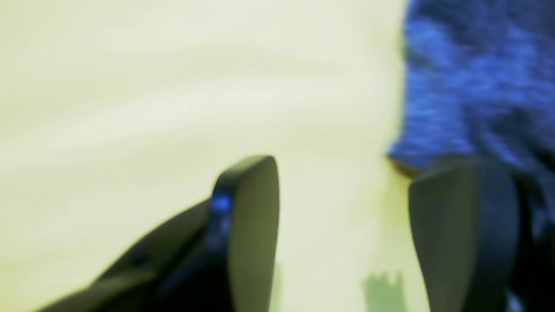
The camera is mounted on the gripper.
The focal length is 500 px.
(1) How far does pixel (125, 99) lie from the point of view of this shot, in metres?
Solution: About 0.21 metres
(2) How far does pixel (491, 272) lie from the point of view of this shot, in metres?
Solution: About 0.08 metres
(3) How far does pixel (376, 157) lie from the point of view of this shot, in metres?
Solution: About 0.20 metres
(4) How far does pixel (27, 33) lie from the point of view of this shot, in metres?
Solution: About 0.22 metres
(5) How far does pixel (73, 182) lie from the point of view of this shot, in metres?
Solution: About 0.21 metres
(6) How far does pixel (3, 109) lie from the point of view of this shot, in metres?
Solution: About 0.21 metres
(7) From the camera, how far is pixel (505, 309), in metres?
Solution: About 0.08 metres
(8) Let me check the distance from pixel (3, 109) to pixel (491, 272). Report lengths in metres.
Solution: About 0.20 metres
